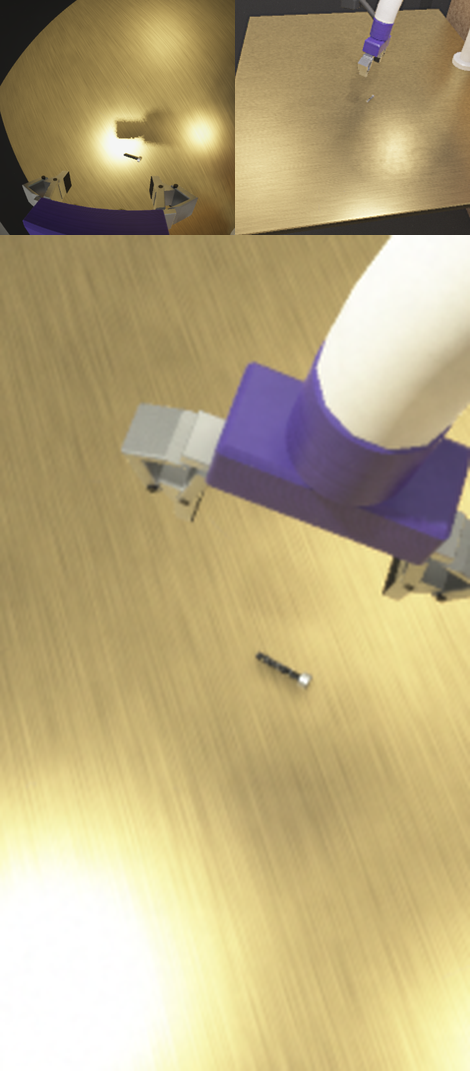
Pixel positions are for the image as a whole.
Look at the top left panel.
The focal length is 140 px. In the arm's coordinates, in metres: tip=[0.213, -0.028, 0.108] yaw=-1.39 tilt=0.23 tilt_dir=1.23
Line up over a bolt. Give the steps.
Bolt: at (132, 157)
Going straight down, the gripper lands at: (129, 152)
Error right in the image: about 0.007 m
Error up in the image: about -0.008 m
Image right, in the arm's axes = (cos(yaw), sin(yaw)) = (cos(-1.39), sin(-1.39)) = (0.180, -0.984)
Image up, in the arm's axes = (-sin(yaw), cos(yaw)) = (0.984, 0.180)
Move = error right * image right + error up * image up = 0.007 * (0.180, -0.984) + (-0.008) * (0.984, 0.180) = (-0.007, -0.008) m
New position = tip + move = (0.213, -0.028) + (-0.007, -0.008) = (0.206, -0.036) m
Length of the move = sqrt((-0.007)^2 + (-0.008)^2) = 0.011 m
Lined up already (within 0.02 m)? 0.011 < 0.02, so yes
